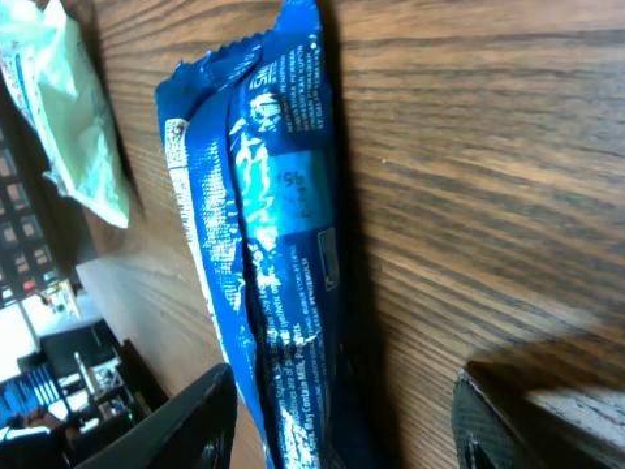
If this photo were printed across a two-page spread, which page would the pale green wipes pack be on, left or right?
left

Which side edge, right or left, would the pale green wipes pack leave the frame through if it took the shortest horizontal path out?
left

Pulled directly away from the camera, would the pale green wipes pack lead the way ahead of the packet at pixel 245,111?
yes

